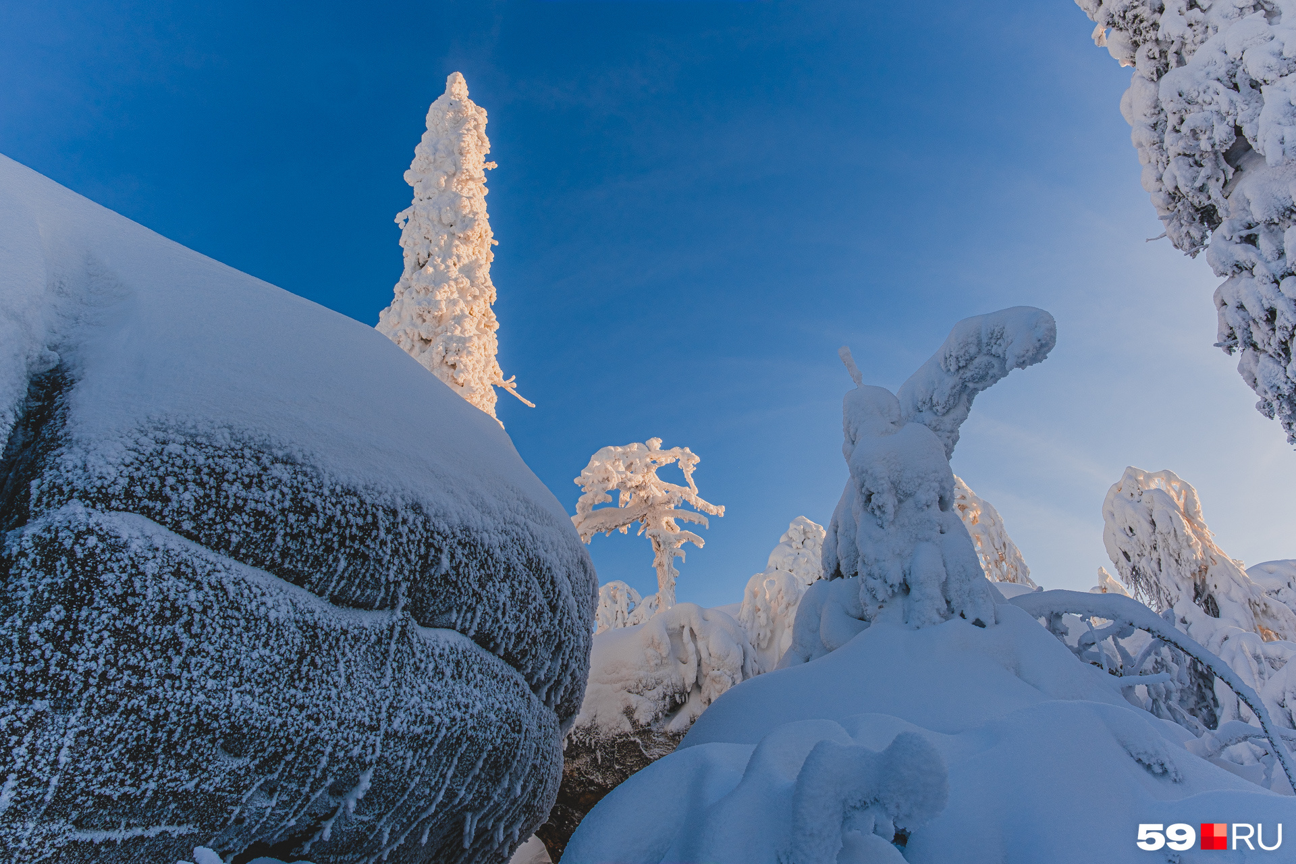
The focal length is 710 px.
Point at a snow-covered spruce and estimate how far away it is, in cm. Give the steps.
Location: (911, 490)
Edge pixels: (813, 658), (989, 314)
Apparent span = √((989 - 813)² + (658 - 314)²) = 386 px
Actual span ≈ 252.3 cm
Distance from the camera = focal length × actual span / apparent span = 710 × 252.3 / 386 = 464.1 cm
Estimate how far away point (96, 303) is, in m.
2.00
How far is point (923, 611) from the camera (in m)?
4.29
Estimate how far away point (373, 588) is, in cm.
203.0
